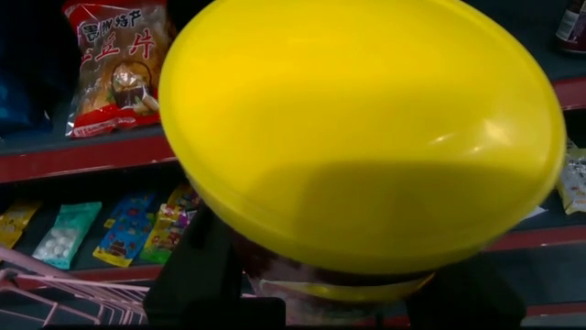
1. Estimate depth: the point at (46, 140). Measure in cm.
Somewhere near 48.8 cm.
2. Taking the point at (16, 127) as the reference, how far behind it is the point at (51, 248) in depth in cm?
The point at (51, 248) is 34.9 cm farther back.
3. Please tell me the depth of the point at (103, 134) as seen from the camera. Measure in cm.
That's 46.0 cm.
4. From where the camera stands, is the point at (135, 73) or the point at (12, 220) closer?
The nearer one is the point at (135, 73).
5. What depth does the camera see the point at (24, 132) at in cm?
Roughly 51.3 cm from the viewpoint.
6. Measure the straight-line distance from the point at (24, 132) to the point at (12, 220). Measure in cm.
My estimate is 74.9 cm.
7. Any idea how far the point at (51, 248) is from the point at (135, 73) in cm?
approx 71.6 cm
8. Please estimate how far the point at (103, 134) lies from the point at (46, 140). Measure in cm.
11.8 cm
